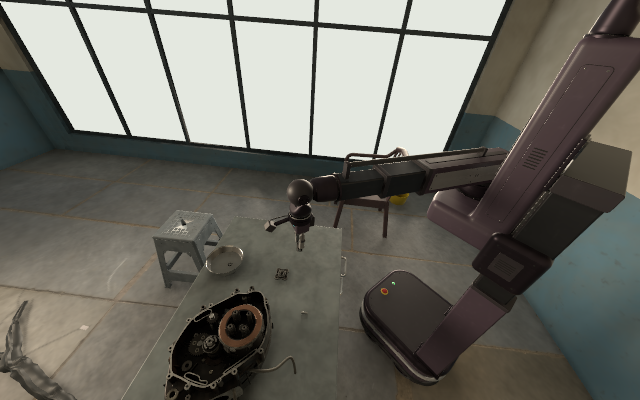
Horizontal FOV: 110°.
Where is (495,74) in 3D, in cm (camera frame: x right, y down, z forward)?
(171.1, -122.4, 221.6)

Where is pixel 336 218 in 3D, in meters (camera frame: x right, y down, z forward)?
(0.155, 0.174, 2.140)

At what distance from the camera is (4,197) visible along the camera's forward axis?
7.780 ft

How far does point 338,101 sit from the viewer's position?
258.3 cm

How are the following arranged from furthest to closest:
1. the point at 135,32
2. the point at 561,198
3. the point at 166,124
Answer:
the point at 166,124
the point at 135,32
the point at 561,198

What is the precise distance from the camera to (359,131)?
2761 millimetres

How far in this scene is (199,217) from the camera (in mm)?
1604

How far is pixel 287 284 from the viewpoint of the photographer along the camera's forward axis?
3.054ft

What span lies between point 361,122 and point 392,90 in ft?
1.510

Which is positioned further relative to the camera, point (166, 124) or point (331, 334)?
point (166, 124)

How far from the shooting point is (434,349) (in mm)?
1076

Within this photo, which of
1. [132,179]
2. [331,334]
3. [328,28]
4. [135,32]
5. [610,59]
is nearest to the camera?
[610,59]

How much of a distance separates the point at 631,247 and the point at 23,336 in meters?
3.549

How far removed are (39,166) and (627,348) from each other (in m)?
5.570

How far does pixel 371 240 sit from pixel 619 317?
152.2 centimetres

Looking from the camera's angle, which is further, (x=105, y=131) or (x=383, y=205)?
(x=105, y=131)

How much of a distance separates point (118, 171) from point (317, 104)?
266.2 cm

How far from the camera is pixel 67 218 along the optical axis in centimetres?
219.2

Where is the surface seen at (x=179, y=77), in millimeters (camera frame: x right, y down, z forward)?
(-1609, -1403, 2603)

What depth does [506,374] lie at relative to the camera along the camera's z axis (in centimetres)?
139.4

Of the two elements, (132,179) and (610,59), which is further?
(132,179)

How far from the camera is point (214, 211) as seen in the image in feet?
7.913

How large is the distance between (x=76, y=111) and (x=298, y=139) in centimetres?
294.7
